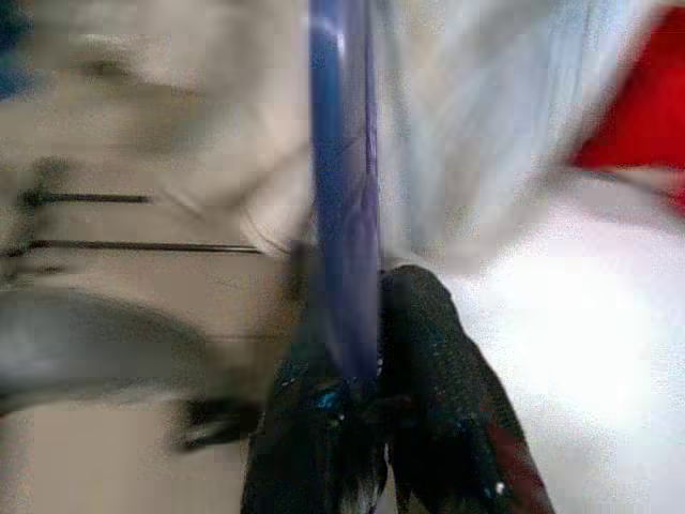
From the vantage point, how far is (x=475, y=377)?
0.06 meters

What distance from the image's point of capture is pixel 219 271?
82.4 centimetres

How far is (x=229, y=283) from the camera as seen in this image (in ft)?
2.67

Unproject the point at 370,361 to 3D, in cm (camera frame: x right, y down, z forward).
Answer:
(0.5, 1.7, 6.8)

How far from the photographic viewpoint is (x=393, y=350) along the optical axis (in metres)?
0.07

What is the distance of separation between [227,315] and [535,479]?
30.91 inches

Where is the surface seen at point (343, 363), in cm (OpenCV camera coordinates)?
(0.0, 1.6, 6.4)

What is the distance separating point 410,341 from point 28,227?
99.5cm

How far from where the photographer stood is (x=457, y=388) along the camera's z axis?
0.06 meters

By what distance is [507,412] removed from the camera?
0.201 ft

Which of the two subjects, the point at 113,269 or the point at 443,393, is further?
the point at 113,269

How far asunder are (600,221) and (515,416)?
25.1cm

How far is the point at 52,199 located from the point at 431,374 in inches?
39.18

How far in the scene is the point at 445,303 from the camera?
0.08 m

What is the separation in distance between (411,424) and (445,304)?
0.075ft

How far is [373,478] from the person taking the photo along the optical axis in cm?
6.5

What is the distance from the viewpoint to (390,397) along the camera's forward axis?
2.51 inches

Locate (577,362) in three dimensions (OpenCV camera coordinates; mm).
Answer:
(121, 57, 222)
